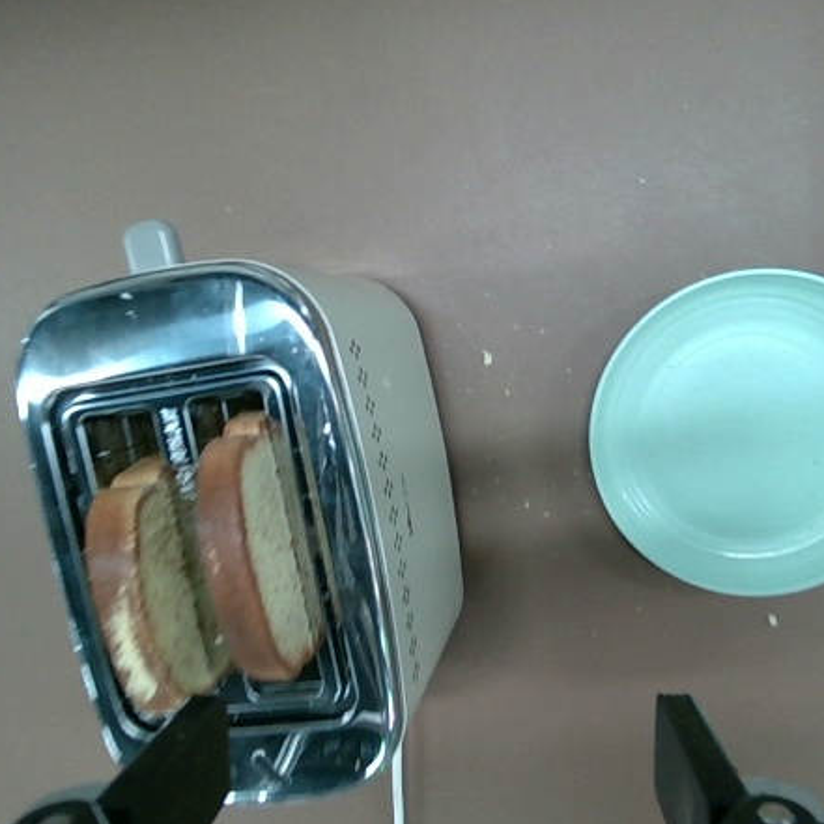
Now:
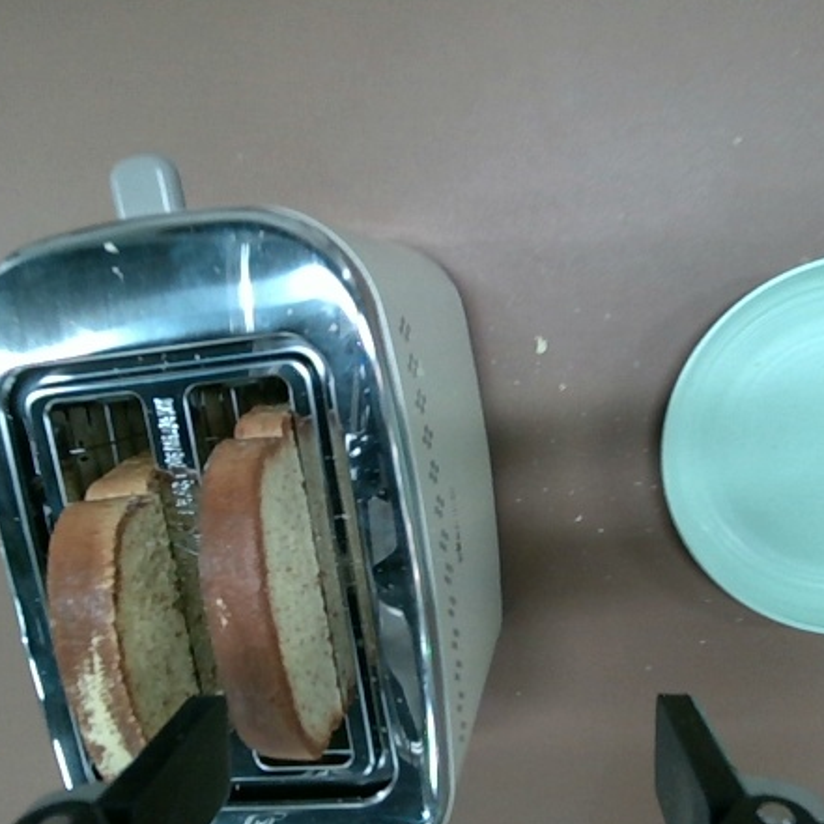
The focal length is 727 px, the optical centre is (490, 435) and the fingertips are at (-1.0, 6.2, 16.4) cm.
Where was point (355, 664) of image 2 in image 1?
[324, 613]
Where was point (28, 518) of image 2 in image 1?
[67, 506]
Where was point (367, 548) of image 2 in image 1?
[329, 520]
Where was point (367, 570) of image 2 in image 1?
[329, 538]
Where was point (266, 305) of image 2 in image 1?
[244, 334]
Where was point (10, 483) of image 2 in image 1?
[51, 480]
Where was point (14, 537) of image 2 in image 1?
[55, 521]
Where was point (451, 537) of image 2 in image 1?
[401, 513]
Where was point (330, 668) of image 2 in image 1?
[302, 613]
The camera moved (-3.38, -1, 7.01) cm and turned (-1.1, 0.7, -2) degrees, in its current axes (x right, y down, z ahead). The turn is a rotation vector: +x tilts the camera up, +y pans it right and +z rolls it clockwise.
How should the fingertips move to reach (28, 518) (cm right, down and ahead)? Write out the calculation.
Same point in image 1: (67, 506)
Lens distortion: small
With the camera's turn undone = (67, 506) rotated by (1.1, -0.7, 2) degrees = (54, 477)
Parallax in y = 477 - 518 = -41 px
Pixels from centre = 477 - 435 = 42 px
Depth = (focal length * move down - pixels from centre * move ahead) / parallax = (727 * (-1) - 42 * 7.01) / (-41) = (-727 - 294.42) / (-41) = -1021.42 / (-41) = 24.9 cm
Right of the camera ~ -16.0 cm
Down from the camera ~ 2.9 cm
Offset = (right, down, depth) - fingertips = (-16.0, 2.9, 24.9) - (-1.0, 6.2, 16.4) = (-15.0, -3.3, 8.5) cm
Between the fingers? no
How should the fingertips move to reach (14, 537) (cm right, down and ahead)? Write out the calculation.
Same point in image 1: (55, 521)
Lens distortion: small
With the camera's turn undone = (55, 521) rotated by (1.1, -0.7, 2) degrees = (41, 492)
Parallax in y = 492 - 537 = -45 px
Pixels from centre = 492 - 435 = 57 px
Depth = (focal length * move down - pixels from centre * move ahead) / parallax = (727 * (-1) - 57 * 7.01) / (-45) = (-727 - 399.57) / (-45) = -1126.57 / (-45) = 25.0 cm
Right of the camera ~ -16.6 cm
Down from the camera ~ 3.5 cm
Offset = (right, down, depth) - fingertips = (-16.6, 3.5, 25.0) - (-1.0, 6.2, 16.4) = (-15.6, -2.7, 8.6) cm
Between the fingers? no
